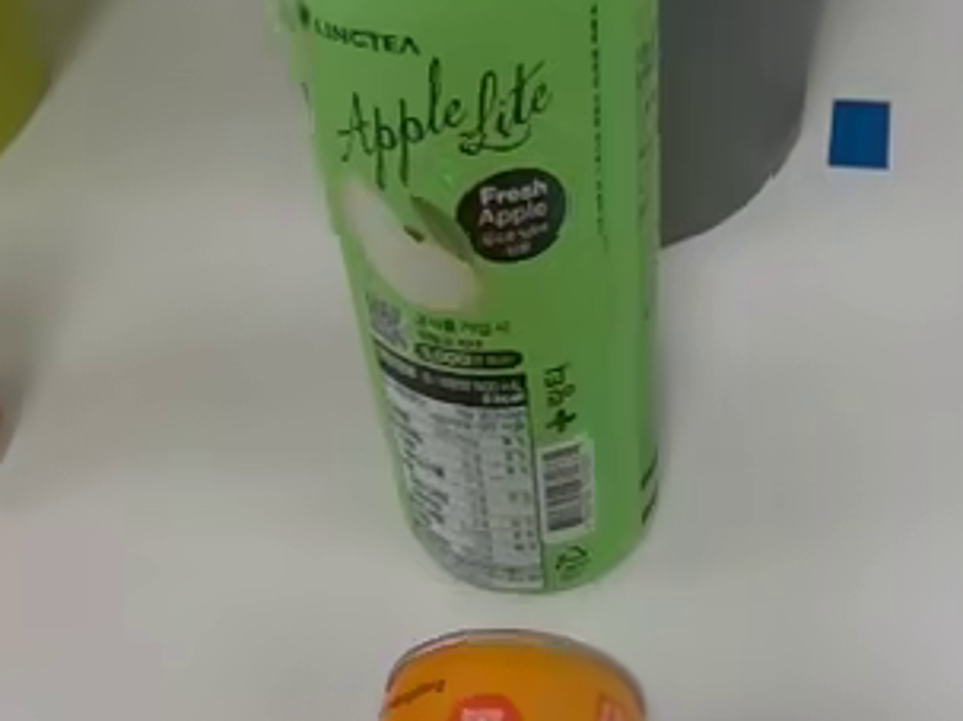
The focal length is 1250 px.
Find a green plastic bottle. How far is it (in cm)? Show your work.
Pixel: (471, 55)
Endpoints: (289, 46), (658, 36)
Apparent size = √((658 − 289)² + (46 − 36)²) = 369 px
Real size ≈ 6.0 cm
Depth = focal length × real size / apparent size = 1250 × 6.0 / 369 = 20.3 cm
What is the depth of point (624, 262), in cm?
22.9
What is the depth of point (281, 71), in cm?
45.5
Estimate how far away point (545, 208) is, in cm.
20.9
